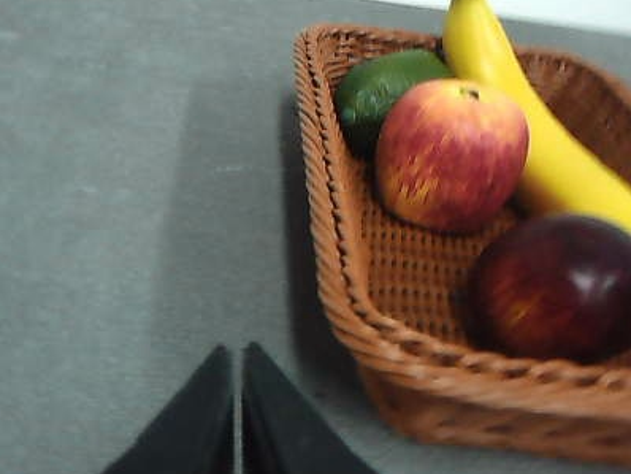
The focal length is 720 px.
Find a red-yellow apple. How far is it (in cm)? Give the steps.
Pixel: (454, 140)
Opposite edges: (428, 227), (472, 82)
Apparent size = sqrt((472 - 428)^2 + (227 - 82)^2) = 152 px
Actual size ≈ 7.3 cm
Distance = focal length * actual size / apparent size = 720 * 7.3 / 152 = 34.6 cm
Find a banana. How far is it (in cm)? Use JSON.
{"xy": [566, 179], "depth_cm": 34.8}
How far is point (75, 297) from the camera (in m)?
0.298
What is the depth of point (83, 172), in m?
0.377
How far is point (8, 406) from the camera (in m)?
0.248
